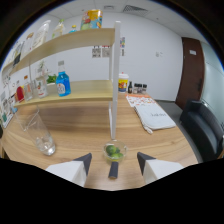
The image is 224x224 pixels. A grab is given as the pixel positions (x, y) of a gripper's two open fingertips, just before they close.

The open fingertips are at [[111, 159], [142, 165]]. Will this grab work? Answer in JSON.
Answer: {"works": false, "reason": "finger_hits_object"}

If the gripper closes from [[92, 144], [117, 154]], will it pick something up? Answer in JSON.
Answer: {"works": false, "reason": "finger_hits_object"}

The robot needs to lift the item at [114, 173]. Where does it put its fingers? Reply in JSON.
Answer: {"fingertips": [[99, 154], [127, 161]]}

